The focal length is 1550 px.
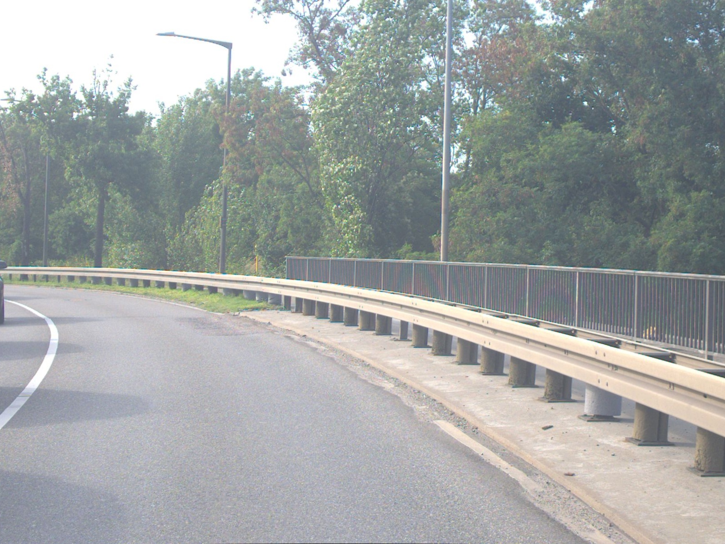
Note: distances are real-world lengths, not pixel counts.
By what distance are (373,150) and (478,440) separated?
2746 centimetres

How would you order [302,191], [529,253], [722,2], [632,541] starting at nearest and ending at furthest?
[632,541], [529,253], [722,2], [302,191]

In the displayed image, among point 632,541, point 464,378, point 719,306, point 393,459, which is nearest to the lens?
point 632,541

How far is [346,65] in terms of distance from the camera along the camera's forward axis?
145 feet

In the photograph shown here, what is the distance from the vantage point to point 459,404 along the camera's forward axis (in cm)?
1358

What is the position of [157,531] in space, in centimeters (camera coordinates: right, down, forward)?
(-106, 133, 799)

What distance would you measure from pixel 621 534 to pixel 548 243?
22.6 m

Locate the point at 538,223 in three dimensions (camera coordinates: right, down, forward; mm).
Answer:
(3511, -966, 31119)

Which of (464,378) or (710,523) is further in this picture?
(464,378)

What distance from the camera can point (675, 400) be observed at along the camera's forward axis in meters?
9.02

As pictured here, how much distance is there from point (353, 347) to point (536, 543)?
13.0 metres

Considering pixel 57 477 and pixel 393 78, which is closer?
pixel 57 477

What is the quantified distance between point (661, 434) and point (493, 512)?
221 centimetres

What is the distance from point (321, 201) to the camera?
1844 inches

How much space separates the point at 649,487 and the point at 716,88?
23291mm

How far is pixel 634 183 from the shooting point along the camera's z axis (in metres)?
37.1

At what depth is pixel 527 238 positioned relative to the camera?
30.2 metres

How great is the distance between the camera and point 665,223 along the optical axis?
34392 millimetres

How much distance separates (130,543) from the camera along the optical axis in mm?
7816

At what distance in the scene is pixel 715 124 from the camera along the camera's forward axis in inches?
1209

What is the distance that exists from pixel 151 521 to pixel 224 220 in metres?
56.9

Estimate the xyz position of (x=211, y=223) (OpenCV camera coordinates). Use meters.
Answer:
(-6.48, -2.07, 66.69)

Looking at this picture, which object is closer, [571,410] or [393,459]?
[393,459]
